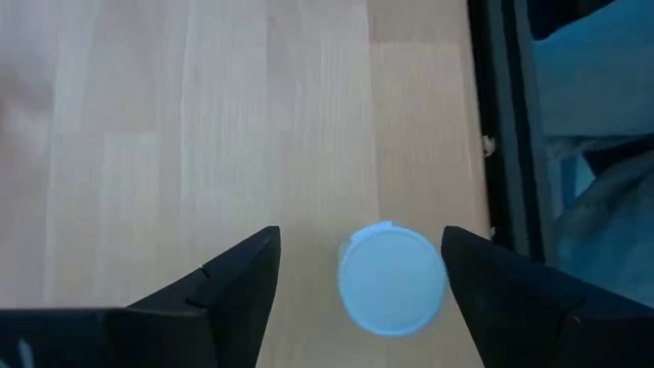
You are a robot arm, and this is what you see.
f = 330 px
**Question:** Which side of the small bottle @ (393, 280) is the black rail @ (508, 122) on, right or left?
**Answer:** right

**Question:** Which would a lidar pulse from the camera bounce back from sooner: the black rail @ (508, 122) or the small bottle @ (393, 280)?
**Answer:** the small bottle

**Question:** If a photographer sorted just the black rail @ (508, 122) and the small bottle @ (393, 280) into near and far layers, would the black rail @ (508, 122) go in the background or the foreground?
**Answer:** the background

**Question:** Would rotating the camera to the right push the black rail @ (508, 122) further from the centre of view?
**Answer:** no

